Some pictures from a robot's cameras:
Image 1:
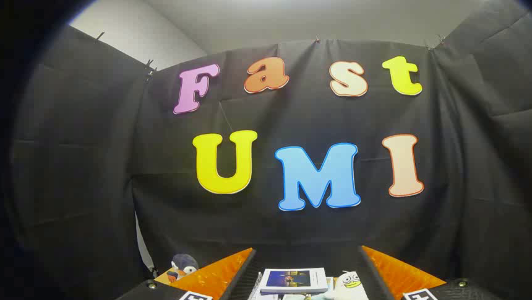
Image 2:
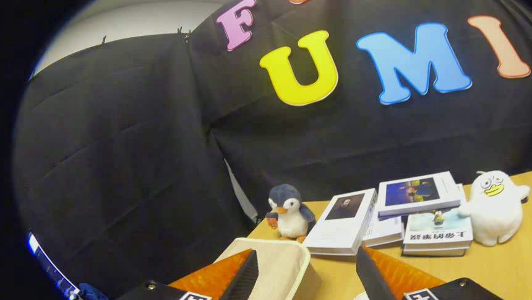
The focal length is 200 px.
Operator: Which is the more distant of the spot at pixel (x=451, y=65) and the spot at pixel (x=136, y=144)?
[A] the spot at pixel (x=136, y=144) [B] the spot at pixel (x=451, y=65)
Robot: [A] the spot at pixel (x=136, y=144)
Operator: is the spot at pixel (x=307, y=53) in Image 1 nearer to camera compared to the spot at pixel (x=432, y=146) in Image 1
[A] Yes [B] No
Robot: [B] No
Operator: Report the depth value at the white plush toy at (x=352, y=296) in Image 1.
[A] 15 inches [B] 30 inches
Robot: [A] 15 inches
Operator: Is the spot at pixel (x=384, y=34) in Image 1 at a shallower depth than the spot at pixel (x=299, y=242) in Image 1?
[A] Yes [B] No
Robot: [B] No
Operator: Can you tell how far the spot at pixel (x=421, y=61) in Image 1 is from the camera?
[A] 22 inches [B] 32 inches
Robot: [B] 32 inches
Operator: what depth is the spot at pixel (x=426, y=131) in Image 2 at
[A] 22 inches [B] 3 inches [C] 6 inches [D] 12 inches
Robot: [A] 22 inches
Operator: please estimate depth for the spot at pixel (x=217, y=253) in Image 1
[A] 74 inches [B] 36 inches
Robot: [B] 36 inches
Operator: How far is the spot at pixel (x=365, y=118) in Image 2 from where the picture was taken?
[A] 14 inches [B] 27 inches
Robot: [B] 27 inches
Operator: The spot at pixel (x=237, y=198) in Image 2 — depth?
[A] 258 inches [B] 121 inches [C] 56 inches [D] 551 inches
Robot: [C] 56 inches
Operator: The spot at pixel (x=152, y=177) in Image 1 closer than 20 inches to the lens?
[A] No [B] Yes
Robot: [A] No
